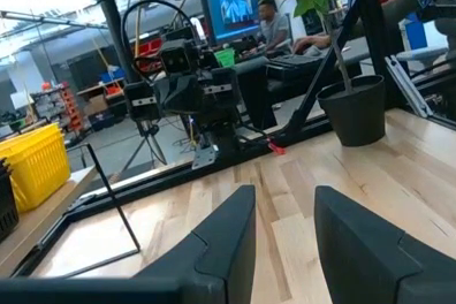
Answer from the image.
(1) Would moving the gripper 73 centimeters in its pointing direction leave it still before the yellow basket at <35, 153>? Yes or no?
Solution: No
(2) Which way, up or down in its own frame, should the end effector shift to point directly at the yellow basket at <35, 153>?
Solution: Down
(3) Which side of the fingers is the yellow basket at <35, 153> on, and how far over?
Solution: 26.8 centimeters to the left
